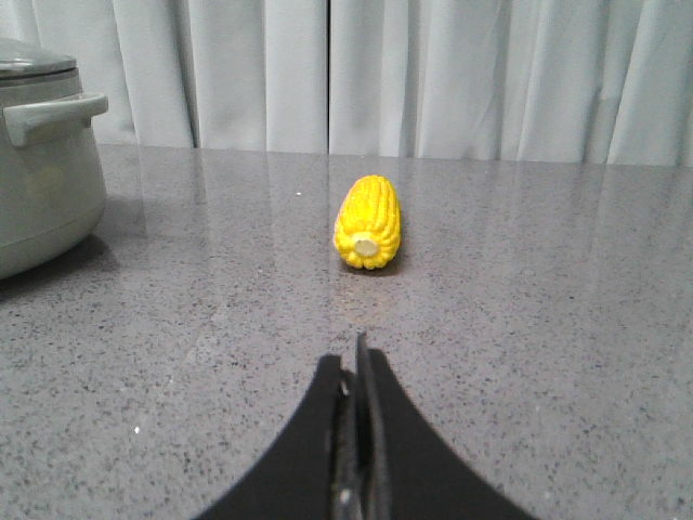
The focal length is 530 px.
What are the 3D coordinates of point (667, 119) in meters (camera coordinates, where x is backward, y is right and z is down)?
(-0.706, 0.426, -0.167)

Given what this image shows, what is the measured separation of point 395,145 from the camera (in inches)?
29.85

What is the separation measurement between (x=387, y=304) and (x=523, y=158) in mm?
475

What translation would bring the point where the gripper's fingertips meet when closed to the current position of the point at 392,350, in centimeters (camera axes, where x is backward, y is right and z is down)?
(-19.1, 2.6, 2.7)

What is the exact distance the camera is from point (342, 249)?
15.43 inches

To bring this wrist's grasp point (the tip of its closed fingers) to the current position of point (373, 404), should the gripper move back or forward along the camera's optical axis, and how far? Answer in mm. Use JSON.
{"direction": "back", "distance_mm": 27}

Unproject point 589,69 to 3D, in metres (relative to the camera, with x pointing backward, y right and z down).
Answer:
(-0.688, 0.315, -0.227)

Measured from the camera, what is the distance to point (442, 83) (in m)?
0.714

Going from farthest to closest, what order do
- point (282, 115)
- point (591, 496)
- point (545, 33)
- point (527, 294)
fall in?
1. point (282, 115)
2. point (545, 33)
3. point (527, 294)
4. point (591, 496)

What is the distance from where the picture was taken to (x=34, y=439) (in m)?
0.240

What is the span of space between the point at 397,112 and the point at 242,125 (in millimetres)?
225

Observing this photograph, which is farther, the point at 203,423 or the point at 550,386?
the point at 550,386

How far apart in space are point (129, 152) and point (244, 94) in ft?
0.597

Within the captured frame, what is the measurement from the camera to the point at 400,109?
2.416 feet

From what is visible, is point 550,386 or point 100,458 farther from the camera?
point 550,386

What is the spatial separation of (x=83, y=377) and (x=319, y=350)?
0.125 metres

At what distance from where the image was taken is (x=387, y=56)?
713mm

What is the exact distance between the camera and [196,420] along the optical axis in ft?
0.825

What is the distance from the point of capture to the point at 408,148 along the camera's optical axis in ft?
2.511

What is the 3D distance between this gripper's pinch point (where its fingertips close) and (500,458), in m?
0.146

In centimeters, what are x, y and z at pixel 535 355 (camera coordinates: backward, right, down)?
(-30.4, 10.9, 6.1)

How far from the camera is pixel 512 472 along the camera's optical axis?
22.6 centimetres

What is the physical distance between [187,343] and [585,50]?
62.1 centimetres

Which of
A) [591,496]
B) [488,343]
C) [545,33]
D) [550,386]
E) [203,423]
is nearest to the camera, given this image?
[591,496]

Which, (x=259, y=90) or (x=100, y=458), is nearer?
(x=100, y=458)

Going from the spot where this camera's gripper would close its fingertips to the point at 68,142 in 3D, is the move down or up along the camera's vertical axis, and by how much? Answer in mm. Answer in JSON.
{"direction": "up", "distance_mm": 104}

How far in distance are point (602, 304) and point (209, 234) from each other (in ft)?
1.041
